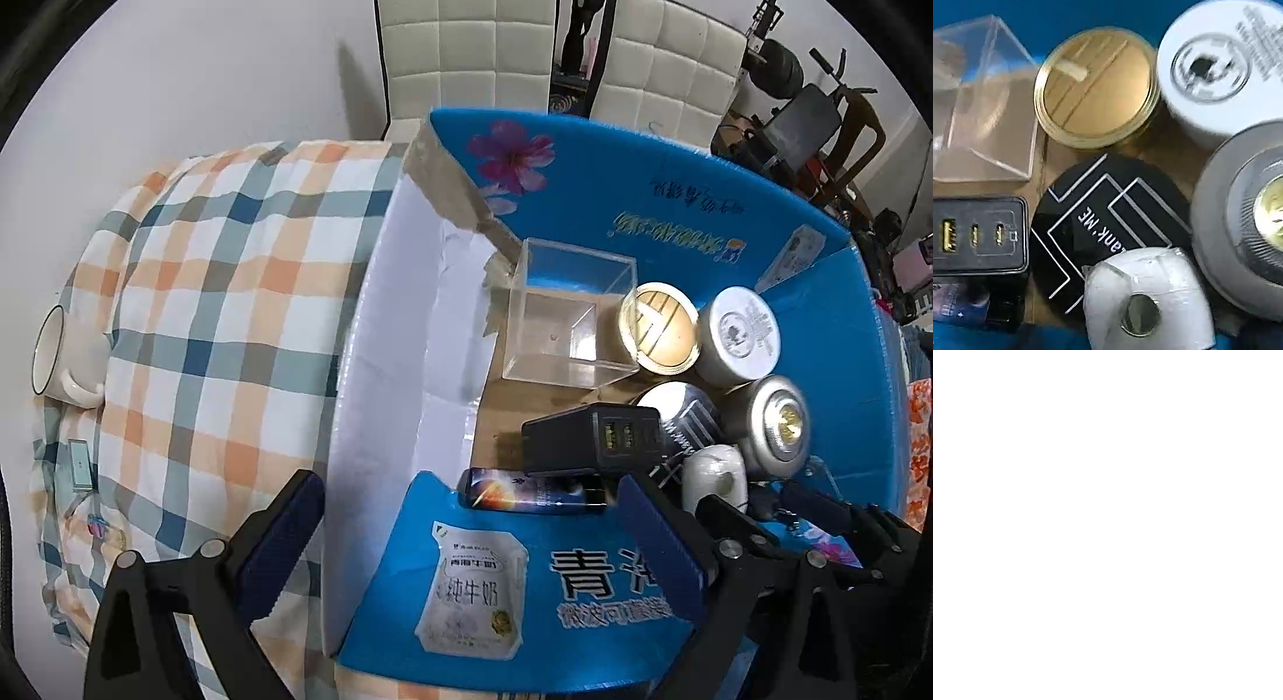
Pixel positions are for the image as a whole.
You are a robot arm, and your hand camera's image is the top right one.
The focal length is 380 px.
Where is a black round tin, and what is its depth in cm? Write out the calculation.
Pixel: (1102, 225)
Edge pixels: (1032, 274), (1175, 184)
Size in the image = √((1175 - 1032)² + (274 - 184)²) = 169 px
True size ≈ 7.3 cm
Distance = focal length · true size / size in the image = 380 · 7.3 / 169 = 16.4 cm
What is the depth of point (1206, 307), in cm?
13.0
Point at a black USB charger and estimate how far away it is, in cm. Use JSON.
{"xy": [958, 237], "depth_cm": 12.9}
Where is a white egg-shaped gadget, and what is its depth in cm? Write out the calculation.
Pixel: (1148, 323)
Edge pixels: (1088, 337), (1209, 308)
Size in the image = √((1209 - 1088)² + (337 - 308)²) = 124 px
True size ≈ 4.4 cm
Distance = focal length · true size / size in the image = 380 · 4.4 / 124 = 13.5 cm
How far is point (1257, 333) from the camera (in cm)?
13.3
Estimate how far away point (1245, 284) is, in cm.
11.6
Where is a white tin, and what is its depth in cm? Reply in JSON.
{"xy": [1237, 60], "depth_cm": 13.9}
